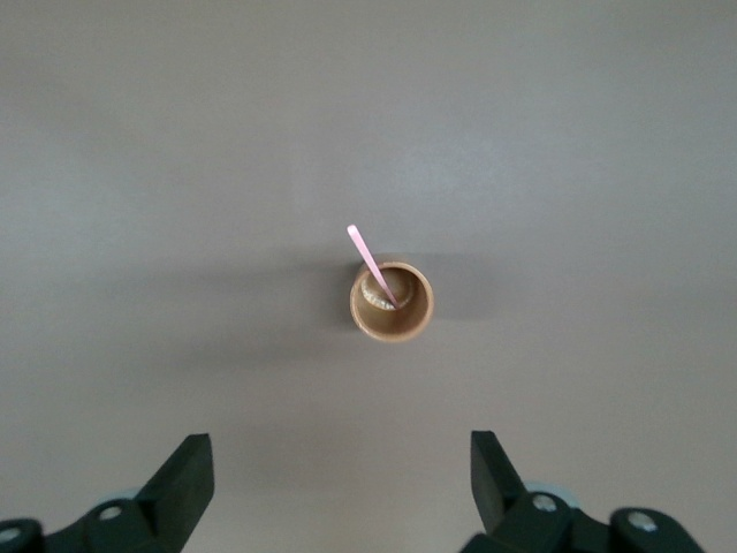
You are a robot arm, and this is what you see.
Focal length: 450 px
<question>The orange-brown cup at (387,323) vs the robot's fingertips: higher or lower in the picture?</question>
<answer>In the picture, the orange-brown cup at (387,323) appears higher than the robot's fingertips.</answer>
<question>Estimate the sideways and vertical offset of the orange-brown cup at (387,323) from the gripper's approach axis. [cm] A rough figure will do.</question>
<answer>It's 3 centimetres right and 3 centimetres down in the gripper's frame.</answer>
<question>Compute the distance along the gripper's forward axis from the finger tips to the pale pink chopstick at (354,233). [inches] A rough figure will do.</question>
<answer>13 inches ahead.</answer>
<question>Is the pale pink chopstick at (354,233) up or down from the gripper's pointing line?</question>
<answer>It's up in the gripper's frame.</answer>
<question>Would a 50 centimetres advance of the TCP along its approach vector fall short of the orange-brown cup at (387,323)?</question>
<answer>no</answer>
